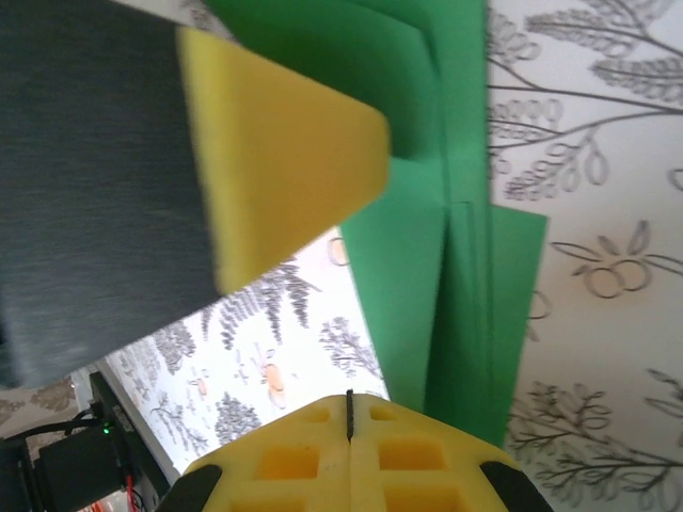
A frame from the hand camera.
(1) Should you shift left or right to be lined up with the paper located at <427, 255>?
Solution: Right, that's it.
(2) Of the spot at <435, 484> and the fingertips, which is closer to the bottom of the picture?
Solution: The spot at <435, 484> is closer to the bottom edge than the fingertips.
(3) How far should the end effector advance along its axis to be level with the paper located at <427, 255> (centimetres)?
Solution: It's 1.2cm.
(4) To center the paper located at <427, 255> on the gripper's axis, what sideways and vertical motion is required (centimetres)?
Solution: It's 1.7cm to the right and 3.3cm up in the gripper's frame.
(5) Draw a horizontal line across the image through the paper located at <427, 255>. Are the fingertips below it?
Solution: Yes.
